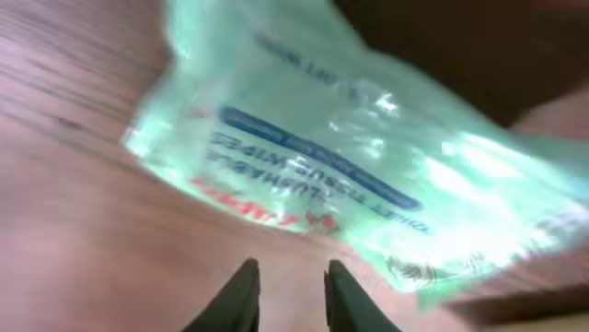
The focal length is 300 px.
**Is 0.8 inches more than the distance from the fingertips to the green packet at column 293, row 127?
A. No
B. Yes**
A

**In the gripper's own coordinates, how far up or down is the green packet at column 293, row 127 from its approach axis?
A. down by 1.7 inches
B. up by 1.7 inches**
B

